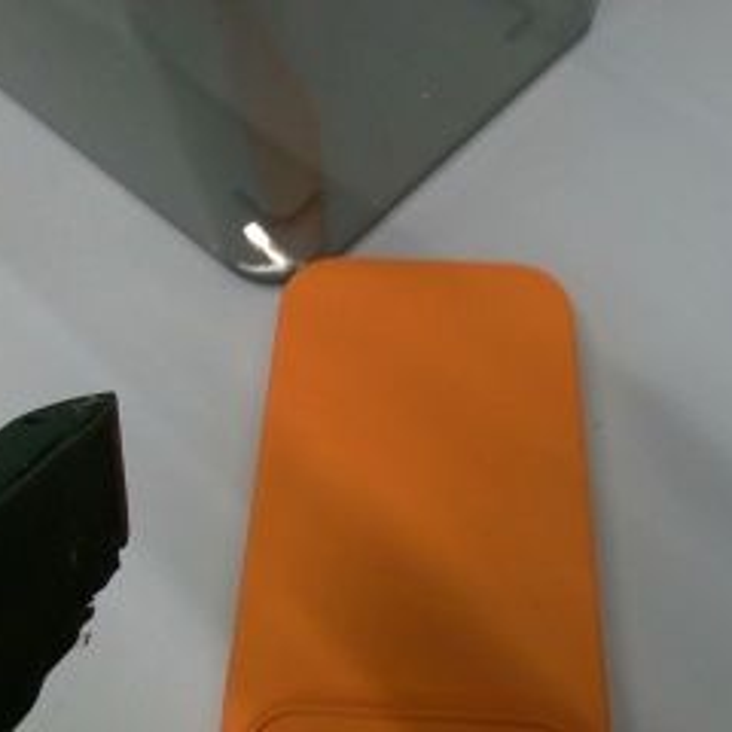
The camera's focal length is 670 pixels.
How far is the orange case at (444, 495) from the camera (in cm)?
14.7
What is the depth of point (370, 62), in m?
0.143
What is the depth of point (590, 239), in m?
0.190
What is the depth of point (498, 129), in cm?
20.8
